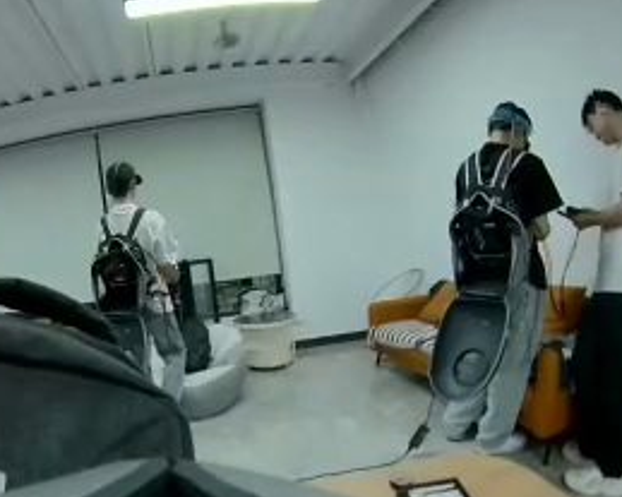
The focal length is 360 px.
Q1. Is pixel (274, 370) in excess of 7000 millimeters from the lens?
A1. no

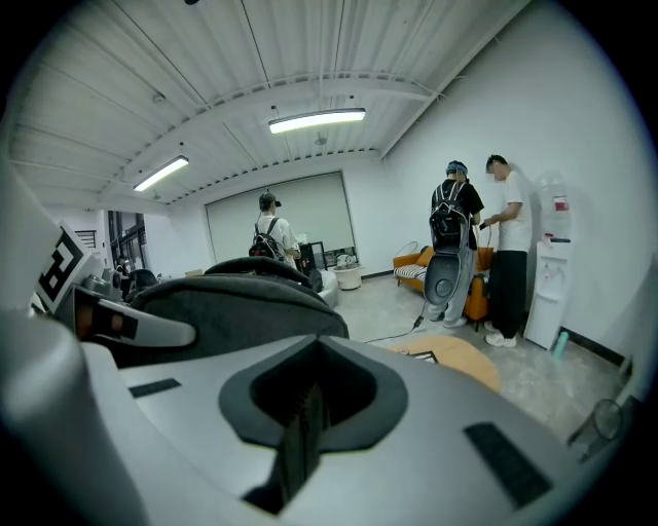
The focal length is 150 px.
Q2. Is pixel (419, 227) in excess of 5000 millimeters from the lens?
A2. no

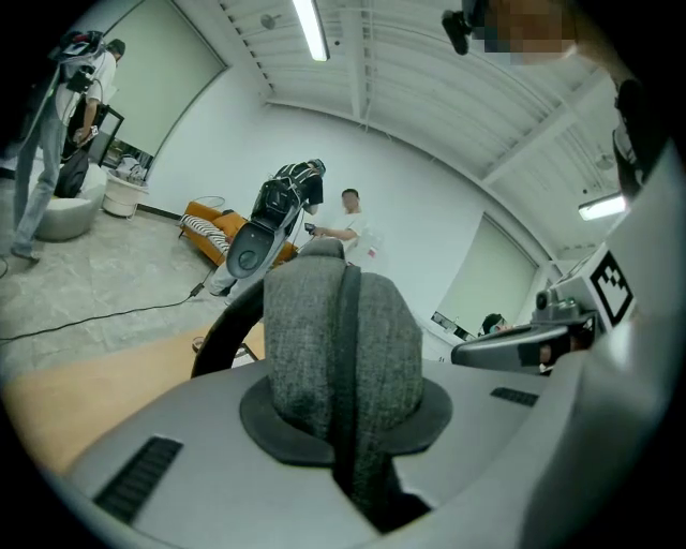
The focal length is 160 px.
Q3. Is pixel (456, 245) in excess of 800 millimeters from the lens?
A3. yes

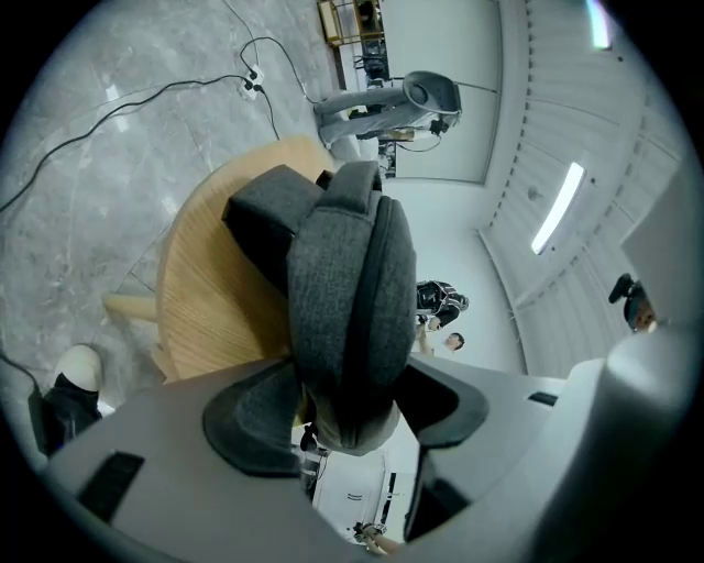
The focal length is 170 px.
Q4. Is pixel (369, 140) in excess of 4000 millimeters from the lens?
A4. no

